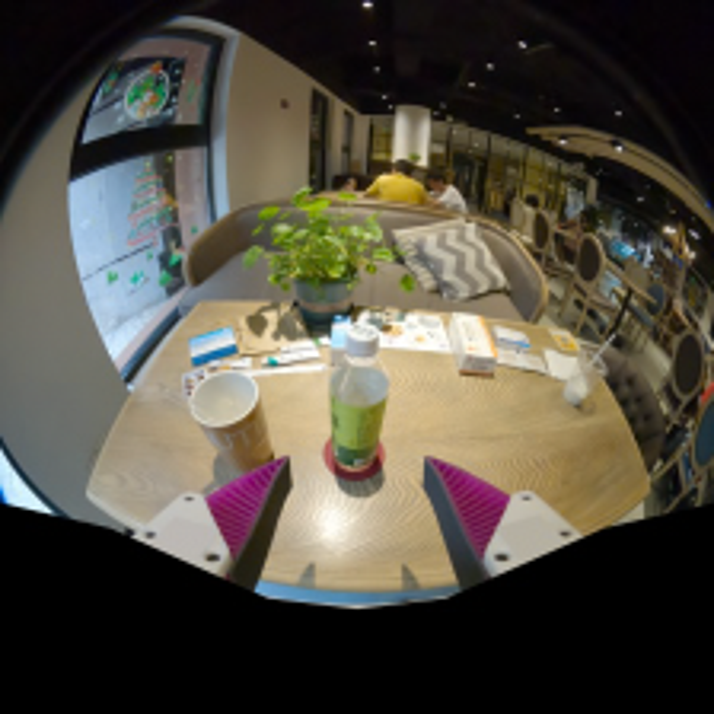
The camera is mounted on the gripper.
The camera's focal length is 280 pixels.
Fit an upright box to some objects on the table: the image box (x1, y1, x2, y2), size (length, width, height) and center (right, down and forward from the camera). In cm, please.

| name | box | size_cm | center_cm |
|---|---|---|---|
| paper cup | [188, 373, 274, 472] | [9.2, 8.9, 12.9] | [-16.2, 9.7, 33.6] |

